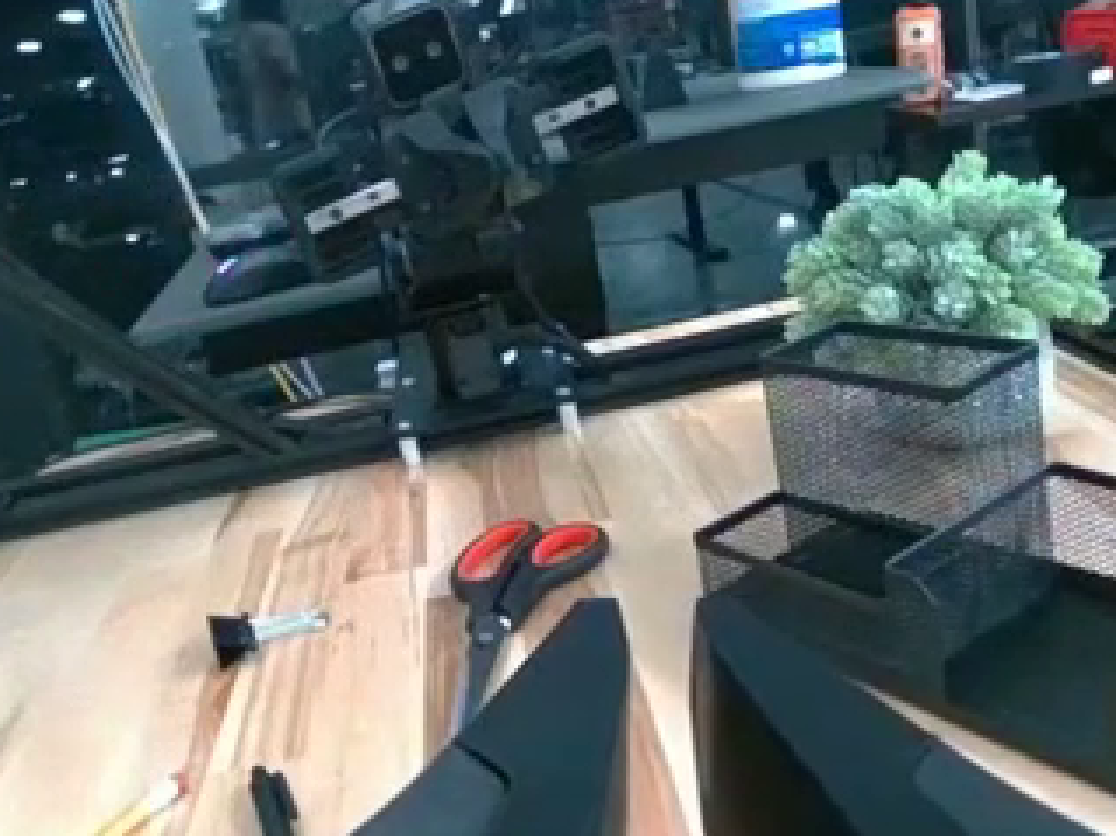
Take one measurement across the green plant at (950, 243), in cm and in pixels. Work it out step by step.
Real size ~ 13.9 cm
Edge pixels: (803, 241), (1090, 246)
Size in pixels = sqrt((1090 - 803)**2 + (246 - 241)**2) = 287 px
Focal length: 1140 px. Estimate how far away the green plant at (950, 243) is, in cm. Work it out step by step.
Distance = focal length * real size / size in pixels = 1140 * 13.9 / 287 = 55.2 cm
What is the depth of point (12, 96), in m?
3.549
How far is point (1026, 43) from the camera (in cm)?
275.0
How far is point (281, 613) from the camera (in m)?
0.567
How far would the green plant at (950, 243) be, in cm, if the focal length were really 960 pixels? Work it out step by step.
Distance = focal length * real size / size in pixels = 960 * 13.9 / 287 = 46.5 cm
